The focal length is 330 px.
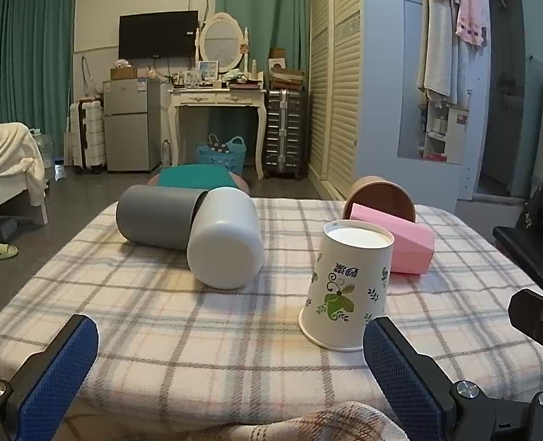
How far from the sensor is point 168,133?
8.995ft

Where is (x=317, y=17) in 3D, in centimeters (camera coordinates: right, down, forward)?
(40.8, -158.4, 225.1)

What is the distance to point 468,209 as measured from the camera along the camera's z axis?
161.2 cm

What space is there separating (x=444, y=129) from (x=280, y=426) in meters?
1.651

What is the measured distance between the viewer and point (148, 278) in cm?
30.6

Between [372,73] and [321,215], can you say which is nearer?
[321,215]

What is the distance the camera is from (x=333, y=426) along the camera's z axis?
0.515ft

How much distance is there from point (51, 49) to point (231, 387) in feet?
12.066

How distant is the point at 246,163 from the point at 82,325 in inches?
109.10

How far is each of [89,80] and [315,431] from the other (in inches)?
132.58

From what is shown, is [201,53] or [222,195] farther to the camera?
[201,53]

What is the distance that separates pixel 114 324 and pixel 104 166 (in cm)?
284.3

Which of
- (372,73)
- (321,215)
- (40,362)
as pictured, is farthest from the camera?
(372,73)

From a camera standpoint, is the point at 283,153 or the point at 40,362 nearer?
the point at 40,362

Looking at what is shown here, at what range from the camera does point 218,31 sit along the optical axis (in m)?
2.496

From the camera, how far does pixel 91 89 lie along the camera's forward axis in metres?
2.671

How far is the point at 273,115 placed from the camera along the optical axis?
246.6 cm

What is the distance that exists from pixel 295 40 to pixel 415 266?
2804mm

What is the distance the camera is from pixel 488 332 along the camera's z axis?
24.4 centimetres

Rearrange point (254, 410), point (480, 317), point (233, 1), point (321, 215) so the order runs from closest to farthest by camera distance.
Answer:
point (254, 410) < point (480, 317) < point (321, 215) < point (233, 1)

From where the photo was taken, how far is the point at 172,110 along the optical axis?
241.1 cm

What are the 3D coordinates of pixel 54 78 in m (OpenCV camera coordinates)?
(-2.150, -1.472, 2.635)

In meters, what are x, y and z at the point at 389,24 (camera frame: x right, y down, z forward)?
(0.552, -0.864, 1.238)
